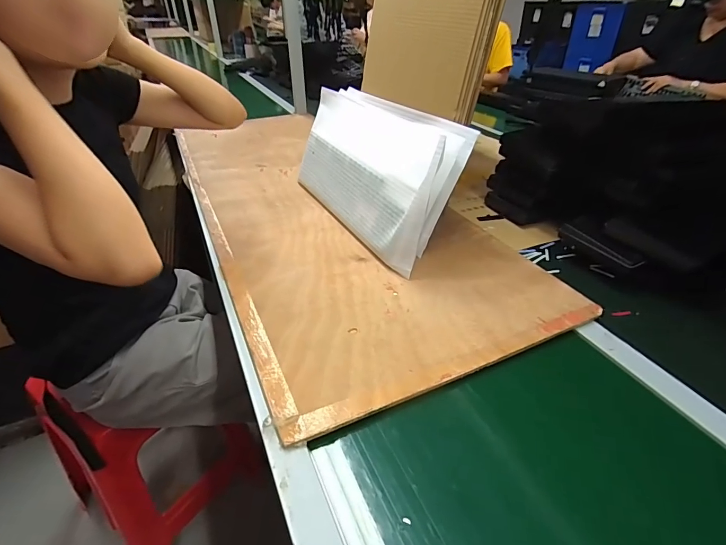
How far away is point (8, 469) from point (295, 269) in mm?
1229

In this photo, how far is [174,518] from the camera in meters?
0.937

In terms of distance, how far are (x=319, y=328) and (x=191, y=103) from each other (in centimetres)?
50.0

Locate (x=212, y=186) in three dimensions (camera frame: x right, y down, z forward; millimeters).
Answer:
(-371, -212, 983)

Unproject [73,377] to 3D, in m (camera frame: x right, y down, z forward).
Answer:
(-0.488, 0.176, 0.670)

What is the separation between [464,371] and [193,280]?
0.627m

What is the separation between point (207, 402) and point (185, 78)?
24.17 inches

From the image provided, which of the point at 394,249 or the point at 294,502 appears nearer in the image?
the point at 294,502

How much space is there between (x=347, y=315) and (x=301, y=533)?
29.1 cm

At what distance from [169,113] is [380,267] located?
0.496m

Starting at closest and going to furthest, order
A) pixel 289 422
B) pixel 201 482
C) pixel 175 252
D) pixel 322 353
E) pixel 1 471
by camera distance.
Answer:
pixel 289 422, pixel 322 353, pixel 201 482, pixel 1 471, pixel 175 252

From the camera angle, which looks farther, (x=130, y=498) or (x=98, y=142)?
(x=130, y=498)

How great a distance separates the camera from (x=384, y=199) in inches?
26.85

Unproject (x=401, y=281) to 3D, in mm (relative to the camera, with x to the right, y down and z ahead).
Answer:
(63, 14, 653)

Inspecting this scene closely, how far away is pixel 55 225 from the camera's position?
1.315 ft

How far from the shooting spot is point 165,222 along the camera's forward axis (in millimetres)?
1490

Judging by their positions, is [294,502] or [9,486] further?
[9,486]

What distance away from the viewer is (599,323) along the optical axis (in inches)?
22.91

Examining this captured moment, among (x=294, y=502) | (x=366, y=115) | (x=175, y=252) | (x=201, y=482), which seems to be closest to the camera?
(x=294, y=502)

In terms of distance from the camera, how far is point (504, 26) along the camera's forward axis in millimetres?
2309

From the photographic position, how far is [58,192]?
398 millimetres

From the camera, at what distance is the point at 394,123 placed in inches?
29.93

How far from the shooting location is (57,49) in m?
0.460
